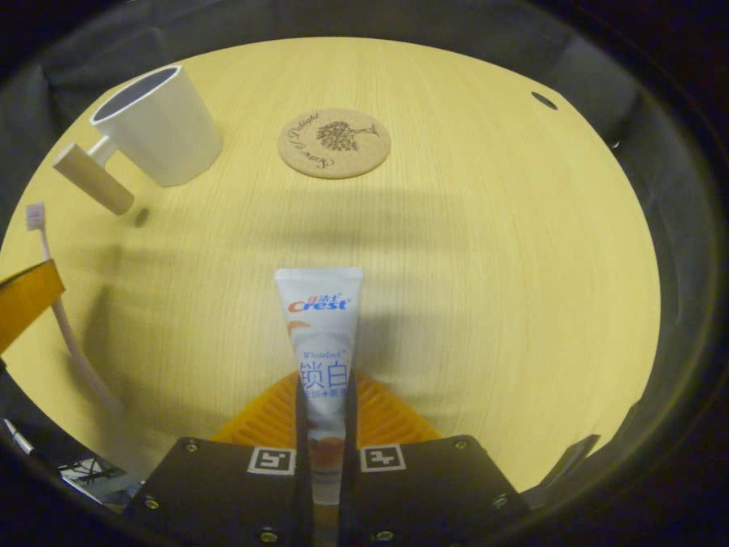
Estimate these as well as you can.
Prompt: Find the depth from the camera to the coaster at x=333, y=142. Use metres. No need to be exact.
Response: It's roughly 0.19 metres from the lens.

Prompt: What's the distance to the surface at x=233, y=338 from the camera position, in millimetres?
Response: It's 153 millimetres away.

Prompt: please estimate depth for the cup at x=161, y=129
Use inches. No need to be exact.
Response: 4 inches.

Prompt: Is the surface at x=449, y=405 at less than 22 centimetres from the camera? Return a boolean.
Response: True

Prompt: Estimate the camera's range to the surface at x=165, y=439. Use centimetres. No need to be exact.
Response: Around 12 centimetres.

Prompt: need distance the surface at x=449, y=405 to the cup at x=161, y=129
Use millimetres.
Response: Around 292 millimetres, point to point.

